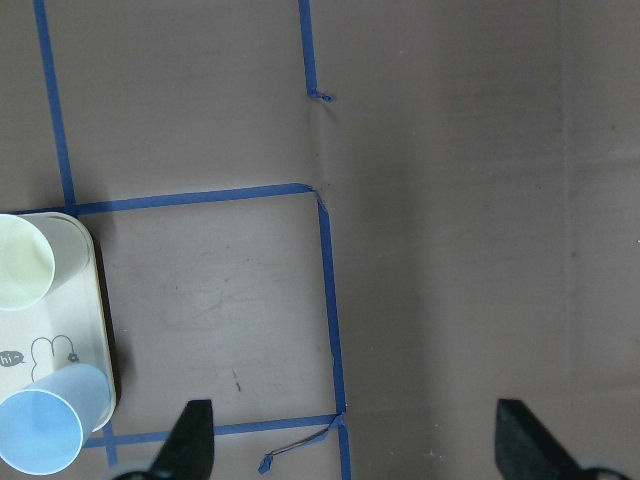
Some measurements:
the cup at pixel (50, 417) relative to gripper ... Left 0.275 m, then down 0.142 m, then forward 0.266 m
